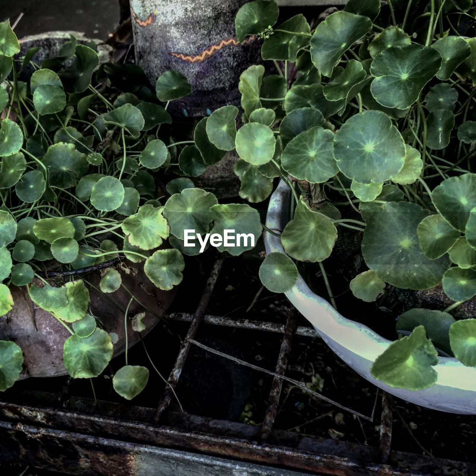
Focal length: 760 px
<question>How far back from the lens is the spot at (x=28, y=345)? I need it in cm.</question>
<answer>Maybe 75.2cm.</answer>
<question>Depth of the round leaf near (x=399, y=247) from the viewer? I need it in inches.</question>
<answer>25.1in from the camera.</answer>
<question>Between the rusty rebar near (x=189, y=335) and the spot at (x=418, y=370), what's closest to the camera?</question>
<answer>Looks like the spot at (x=418, y=370).</answer>
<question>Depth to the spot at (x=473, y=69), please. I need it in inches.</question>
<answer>That's 27.1in.</answer>
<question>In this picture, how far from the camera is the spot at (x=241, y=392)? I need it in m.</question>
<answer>About 0.889m from the camera.</answer>
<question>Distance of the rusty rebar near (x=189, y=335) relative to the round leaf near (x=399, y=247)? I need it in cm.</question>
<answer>Approximately 27.7cm.</answer>
